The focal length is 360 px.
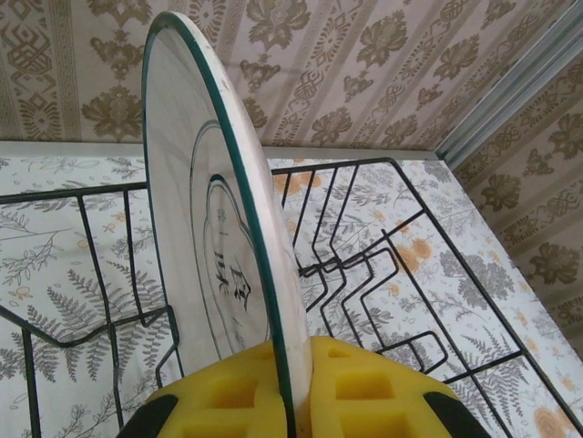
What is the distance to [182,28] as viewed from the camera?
8.4cm

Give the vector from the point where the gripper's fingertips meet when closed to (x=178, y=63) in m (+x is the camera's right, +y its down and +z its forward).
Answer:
(-0.041, -0.089, 0.028)

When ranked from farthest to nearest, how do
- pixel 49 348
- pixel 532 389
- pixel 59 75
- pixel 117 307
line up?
pixel 532 389, pixel 59 75, pixel 117 307, pixel 49 348

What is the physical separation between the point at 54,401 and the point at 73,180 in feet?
0.644

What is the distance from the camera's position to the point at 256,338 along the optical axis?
0.128 metres

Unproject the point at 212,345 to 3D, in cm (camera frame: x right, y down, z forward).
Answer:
(-4.1, 6.3, 17.8)

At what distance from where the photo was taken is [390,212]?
498 millimetres

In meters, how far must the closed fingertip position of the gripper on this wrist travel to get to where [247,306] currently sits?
0.043

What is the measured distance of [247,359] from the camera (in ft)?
0.252

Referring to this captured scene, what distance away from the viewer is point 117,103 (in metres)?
0.368

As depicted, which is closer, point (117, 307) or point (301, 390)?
point (301, 390)

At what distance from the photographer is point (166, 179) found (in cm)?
18.5

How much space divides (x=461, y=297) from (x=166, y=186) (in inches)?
16.05

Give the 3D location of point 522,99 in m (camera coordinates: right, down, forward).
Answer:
(0.368, -0.192, 0.566)

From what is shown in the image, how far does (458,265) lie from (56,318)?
0.467 meters

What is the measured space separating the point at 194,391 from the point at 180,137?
0.373 feet

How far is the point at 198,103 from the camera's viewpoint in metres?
0.121

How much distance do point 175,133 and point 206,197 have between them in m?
0.035

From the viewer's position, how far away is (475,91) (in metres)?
0.570

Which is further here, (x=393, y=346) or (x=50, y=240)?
(x=393, y=346)

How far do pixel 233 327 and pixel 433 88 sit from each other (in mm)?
506

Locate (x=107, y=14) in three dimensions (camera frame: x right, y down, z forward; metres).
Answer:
(-0.157, -0.173, 0.297)

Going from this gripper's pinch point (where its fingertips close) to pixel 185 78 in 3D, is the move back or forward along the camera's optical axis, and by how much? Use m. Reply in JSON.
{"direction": "forward", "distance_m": 0.029}

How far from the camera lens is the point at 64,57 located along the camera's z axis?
0.314 m

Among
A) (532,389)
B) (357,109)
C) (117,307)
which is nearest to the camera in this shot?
(117,307)

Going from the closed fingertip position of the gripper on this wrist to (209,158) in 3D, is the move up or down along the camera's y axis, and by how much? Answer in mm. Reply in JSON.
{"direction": "up", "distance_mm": 58}
